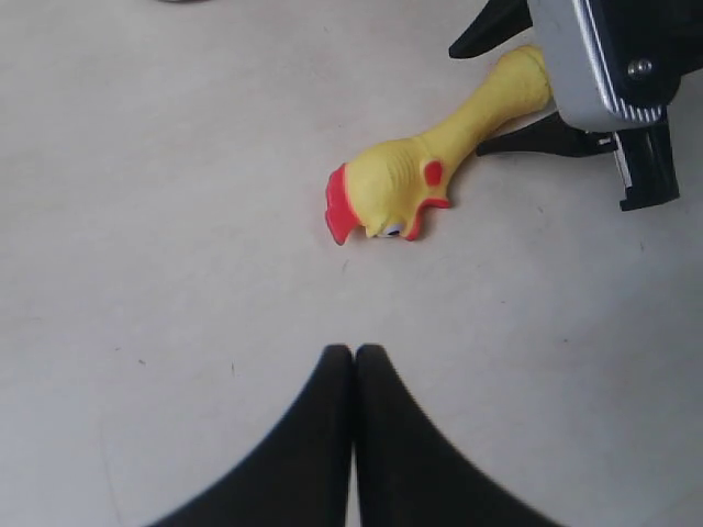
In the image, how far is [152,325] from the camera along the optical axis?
29.9cm

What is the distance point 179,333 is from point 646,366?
0.26 m

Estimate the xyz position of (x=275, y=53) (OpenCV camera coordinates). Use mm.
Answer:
(-50, -124, 363)

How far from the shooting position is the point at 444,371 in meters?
0.29

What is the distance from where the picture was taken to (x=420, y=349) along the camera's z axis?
0.30 m

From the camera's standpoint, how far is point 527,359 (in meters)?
0.30

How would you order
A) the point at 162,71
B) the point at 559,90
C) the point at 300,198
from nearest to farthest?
the point at 559,90 → the point at 300,198 → the point at 162,71

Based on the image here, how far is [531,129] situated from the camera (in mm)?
299

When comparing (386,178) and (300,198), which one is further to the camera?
(300,198)

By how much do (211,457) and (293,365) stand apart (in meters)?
0.06

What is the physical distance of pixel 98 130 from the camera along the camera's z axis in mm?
339

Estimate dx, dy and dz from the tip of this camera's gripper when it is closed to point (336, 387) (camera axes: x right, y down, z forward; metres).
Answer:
(-0.004, -0.006, -0.025)

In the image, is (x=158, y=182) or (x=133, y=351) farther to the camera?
(x=158, y=182)

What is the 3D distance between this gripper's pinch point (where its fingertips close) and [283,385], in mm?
181

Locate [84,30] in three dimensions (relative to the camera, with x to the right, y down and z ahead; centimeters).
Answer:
(-17.7, -13.9, 36.4)

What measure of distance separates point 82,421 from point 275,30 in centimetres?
26.6

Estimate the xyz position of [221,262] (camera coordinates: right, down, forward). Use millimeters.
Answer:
(-74, 14, 312)

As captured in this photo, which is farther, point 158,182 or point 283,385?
point 158,182

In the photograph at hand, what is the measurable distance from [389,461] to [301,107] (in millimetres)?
301

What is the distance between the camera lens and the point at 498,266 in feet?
1.04

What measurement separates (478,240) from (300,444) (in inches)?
10.21

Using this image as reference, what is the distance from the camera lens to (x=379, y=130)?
13.59 inches

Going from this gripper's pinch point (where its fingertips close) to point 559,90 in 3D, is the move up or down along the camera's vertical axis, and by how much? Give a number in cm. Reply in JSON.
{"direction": "up", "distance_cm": 9.0}

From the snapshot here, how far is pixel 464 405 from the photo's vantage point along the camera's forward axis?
289 millimetres

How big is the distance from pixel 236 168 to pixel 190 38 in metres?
0.10

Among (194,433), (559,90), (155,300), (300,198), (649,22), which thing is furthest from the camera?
(300,198)

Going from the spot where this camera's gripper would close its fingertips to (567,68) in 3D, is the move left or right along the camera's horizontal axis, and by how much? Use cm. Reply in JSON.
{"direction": "right", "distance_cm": 8.1}
